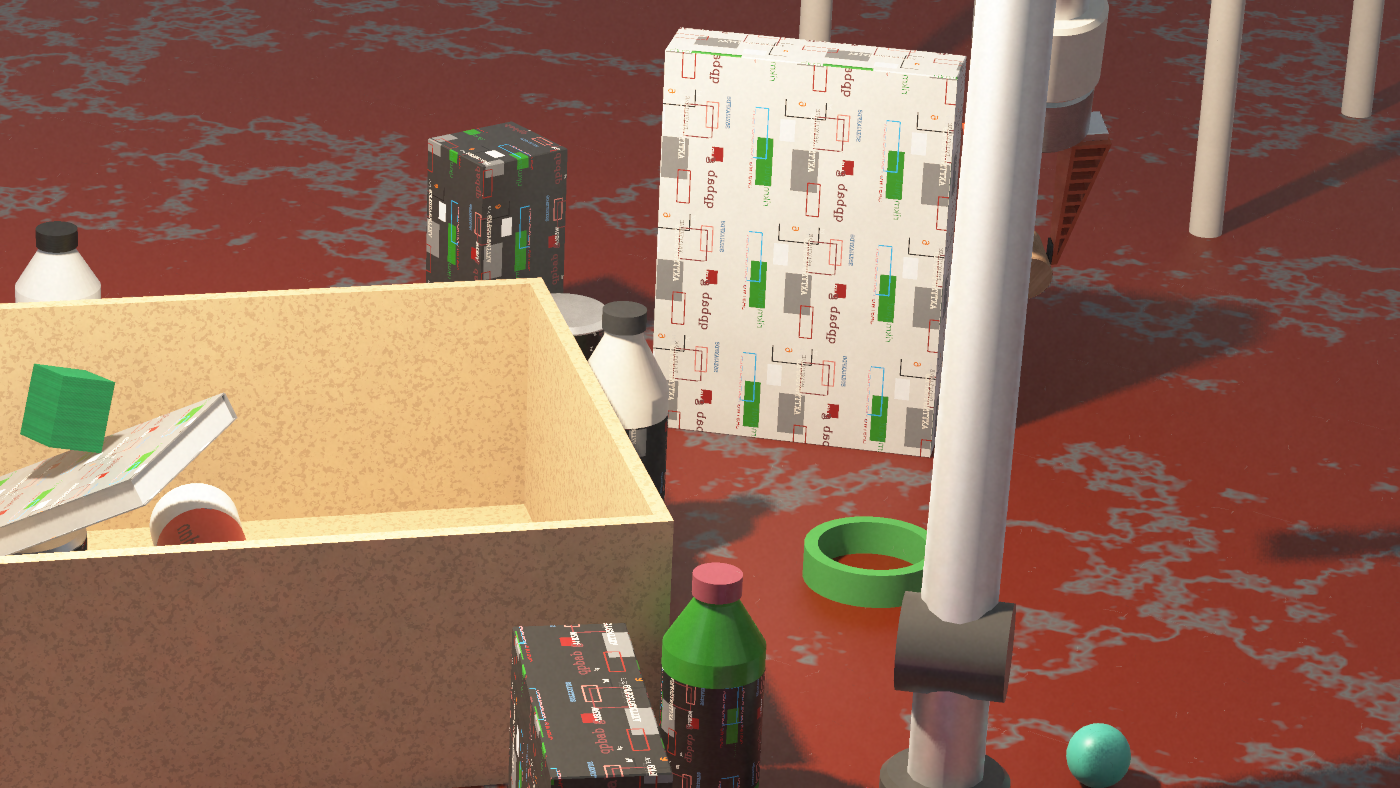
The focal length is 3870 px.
nearer to lens (the box near [806, 238] / the bottle near [713, 686]) ... the bottle
the block near [67, 408] depth ... 2.5 m
the spot at pixel [1231, 204] distance from lens ... 3.4 m
spatial distance the block near [67, 408] to the bottle near [713, 686] ... 0.5 m
shallower of the spot at pixel [725, 60] and the spot at pixel [131, 567] ... the spot at pixel [131, 567]
